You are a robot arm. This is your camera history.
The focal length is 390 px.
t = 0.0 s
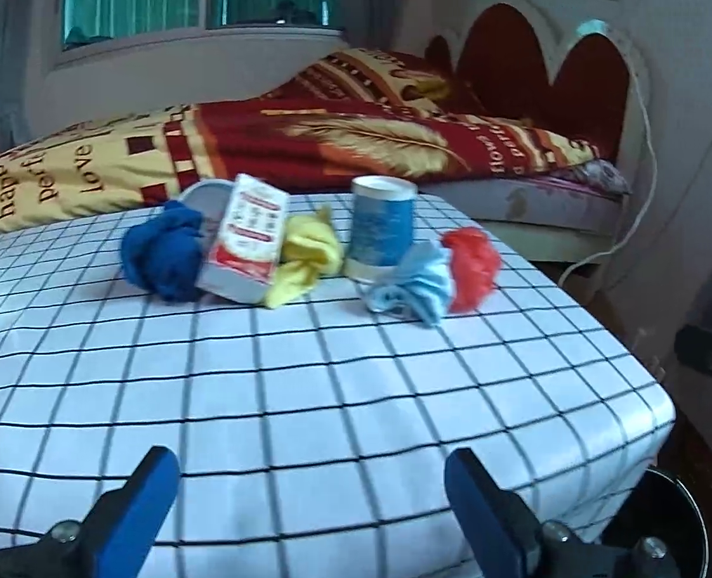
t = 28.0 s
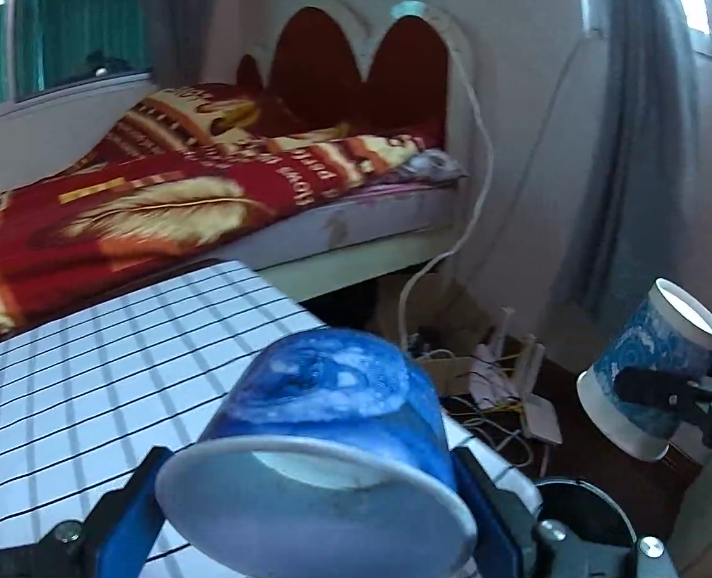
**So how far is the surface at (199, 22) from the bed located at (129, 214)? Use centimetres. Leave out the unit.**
172.2

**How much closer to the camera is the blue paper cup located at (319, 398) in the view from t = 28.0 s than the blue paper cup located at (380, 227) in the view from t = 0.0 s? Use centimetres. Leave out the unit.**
24.6

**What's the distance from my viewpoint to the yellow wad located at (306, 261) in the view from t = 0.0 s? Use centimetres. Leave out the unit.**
32.1

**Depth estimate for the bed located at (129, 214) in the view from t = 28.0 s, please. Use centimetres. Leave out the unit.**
53.0

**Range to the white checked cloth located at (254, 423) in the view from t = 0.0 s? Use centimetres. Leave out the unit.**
19.8

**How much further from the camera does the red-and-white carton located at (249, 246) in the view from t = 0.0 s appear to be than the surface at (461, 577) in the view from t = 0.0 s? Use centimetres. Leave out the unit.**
12.7

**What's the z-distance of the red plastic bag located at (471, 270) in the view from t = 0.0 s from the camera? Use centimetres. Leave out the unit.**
30.0

